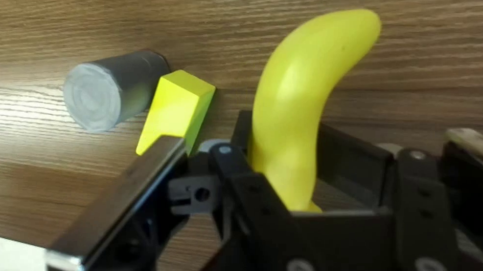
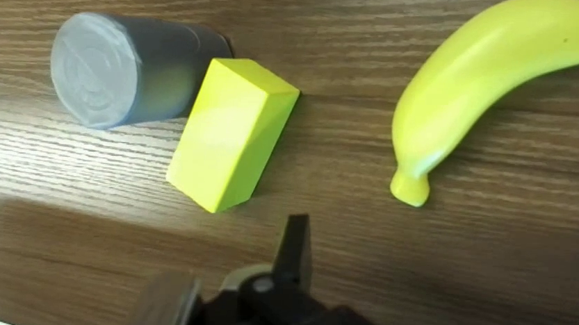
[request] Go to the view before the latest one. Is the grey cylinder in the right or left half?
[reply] left
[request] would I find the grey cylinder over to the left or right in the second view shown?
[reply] left
